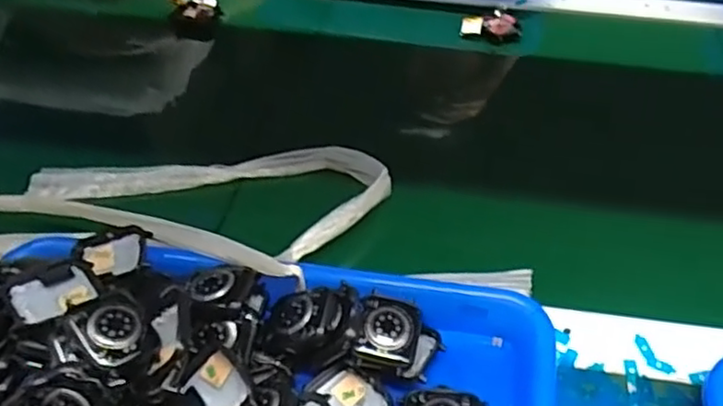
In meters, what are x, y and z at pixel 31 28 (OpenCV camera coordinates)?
(-0.362, -0.195, 0.774)

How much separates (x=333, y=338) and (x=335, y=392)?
0.03m

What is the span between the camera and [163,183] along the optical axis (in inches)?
19.60

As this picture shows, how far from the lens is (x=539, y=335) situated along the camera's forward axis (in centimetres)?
35.7

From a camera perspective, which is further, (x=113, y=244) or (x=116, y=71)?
(x=116, y=71)

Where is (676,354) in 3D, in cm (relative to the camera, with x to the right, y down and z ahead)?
(19.0, 9.2, 37.2)

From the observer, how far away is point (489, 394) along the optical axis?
1.166ft

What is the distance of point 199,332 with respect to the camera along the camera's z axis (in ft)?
1.21

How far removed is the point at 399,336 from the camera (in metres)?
0.36

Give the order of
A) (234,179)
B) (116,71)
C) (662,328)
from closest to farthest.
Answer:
(662,328) → (234,179) → (116,71)

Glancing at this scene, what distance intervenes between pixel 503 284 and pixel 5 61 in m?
0.68

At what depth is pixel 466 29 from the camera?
636mm

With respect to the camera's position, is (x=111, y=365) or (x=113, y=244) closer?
(x=111, y=365)

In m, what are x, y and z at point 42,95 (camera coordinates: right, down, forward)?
(-0.400, -0.138, 0.885)

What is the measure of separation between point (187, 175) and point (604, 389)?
32.7 cm

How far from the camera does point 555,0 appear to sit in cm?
68.0

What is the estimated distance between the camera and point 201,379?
357 mm

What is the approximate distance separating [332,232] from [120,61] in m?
0.55

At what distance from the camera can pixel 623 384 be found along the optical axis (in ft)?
1.18

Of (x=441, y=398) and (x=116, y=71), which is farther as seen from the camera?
(x=116, y=71)

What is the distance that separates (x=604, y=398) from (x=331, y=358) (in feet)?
0.51

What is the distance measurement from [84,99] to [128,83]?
0.06 meters

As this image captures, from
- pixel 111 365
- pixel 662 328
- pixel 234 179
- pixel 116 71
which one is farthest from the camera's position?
pixel 116 71
